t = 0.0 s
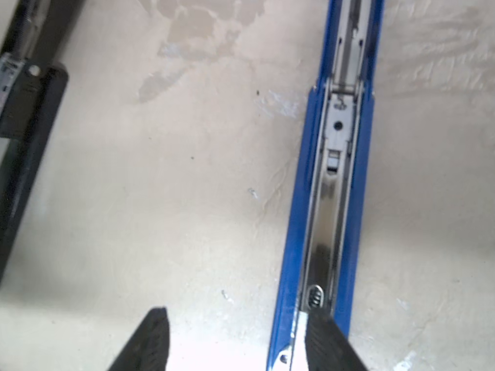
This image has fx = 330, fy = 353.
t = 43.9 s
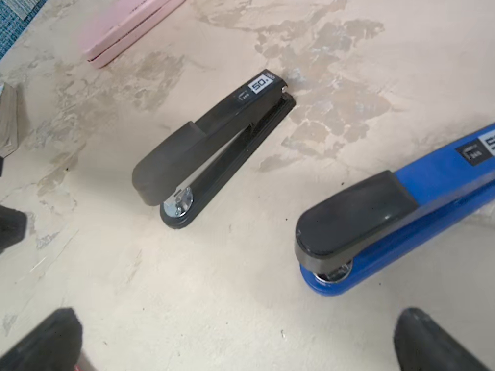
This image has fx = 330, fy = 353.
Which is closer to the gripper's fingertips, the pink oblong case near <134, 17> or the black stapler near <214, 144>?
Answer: The black stapler.
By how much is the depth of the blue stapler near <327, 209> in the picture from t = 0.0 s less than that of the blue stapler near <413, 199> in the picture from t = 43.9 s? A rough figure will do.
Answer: 3 cm.
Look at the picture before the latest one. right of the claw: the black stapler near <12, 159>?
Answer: No.
